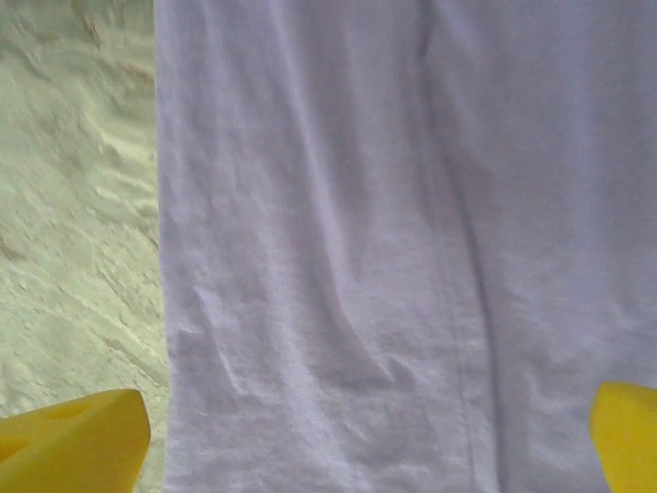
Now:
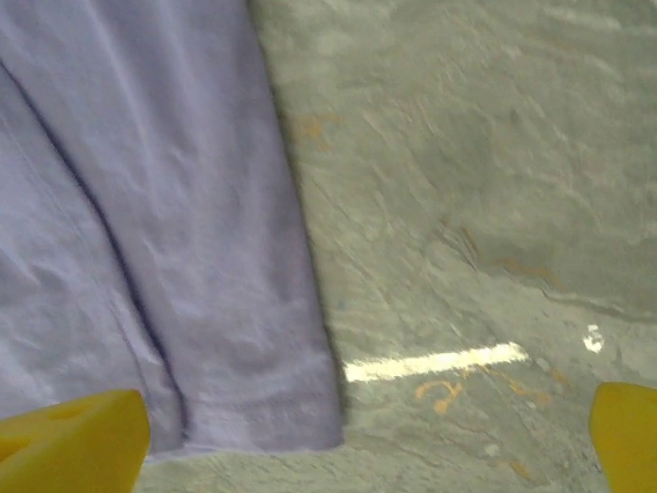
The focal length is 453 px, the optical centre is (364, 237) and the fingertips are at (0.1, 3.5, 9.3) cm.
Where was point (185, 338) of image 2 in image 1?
[530, 483]
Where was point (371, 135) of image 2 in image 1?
out of view
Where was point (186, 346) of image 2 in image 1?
[530, 492]
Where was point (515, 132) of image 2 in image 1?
out of view
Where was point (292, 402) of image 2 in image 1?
out of view
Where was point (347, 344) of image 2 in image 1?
out of view
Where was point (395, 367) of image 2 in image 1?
out of view
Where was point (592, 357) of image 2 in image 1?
out of view
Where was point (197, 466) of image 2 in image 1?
out of view
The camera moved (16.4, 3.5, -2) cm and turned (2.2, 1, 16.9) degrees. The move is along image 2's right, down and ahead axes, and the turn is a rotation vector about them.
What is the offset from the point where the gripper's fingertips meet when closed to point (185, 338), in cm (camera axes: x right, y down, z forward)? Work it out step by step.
Match in image 1: (530, 483)
Lens distortion: small
Without the rotation = (530, 483) rotated by (-2.2, -1, -16.9) degrees = (592, 445)
Disparity in x = 592 − 185 = 407 px
Pixels from centre = 592 − 364 = 228 px
Depth = (focal length × move right − pixels from centre × move ahead) ÷ disparity = (453 × 16.4 − 228 × (-2)) ÷ 407 = (7429.2 − (-456)) ÷ 407 = 7885.2 ÷ 407 = 19.4 cm
Right of the camera = (x − centre x) × depth ÷ focal length = (185 − 364) × 19.4 ÷ 453 = -7.7 cm
Down from the camera = (y − centre y) × depth ÷ focal length = (338 − 237) × 19.4 ÷ 453 = 4.3 cm
From the fingertips = (right, down, depth) − fingertips = (-7.7, 4.3, 19.4) − (0.1, 3.5, 9.3) = (-7.8, 0.8, 10.1) cm
Between the fingers? no
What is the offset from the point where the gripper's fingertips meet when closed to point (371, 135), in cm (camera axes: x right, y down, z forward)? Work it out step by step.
Match in image 1: out of view, so can't triangulate
Depth by eye ≈ 16.7 cm
Right of the camera = (x − centre x) × depth ÷ focal length = (371 − 364) × 16.7 ÷ 453 = 0.3 cm
Down from the camera = (y − centre y) × depth ÷ focal length = (135 − 237) × 16.7 ÷ 453 = -3.8 cm
From the fingertips = (right, down, depth) − fingertips = (0.3, -3.8, 16.7) − (0.1, 3.5, 9.3) = (0.2, -7.3, 7.4) cm
Between the fingers? no
